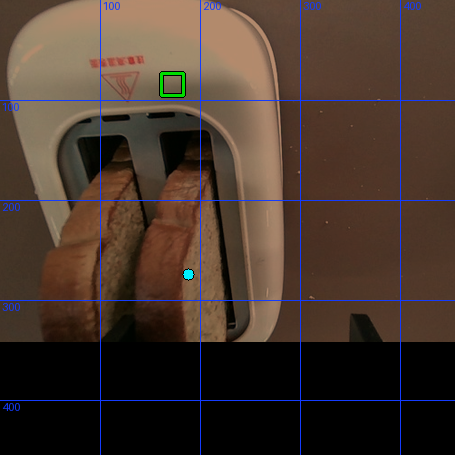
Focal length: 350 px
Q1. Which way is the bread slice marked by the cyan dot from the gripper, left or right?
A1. left

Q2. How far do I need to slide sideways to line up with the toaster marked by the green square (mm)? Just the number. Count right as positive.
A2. -33

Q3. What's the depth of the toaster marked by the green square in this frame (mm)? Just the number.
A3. 156

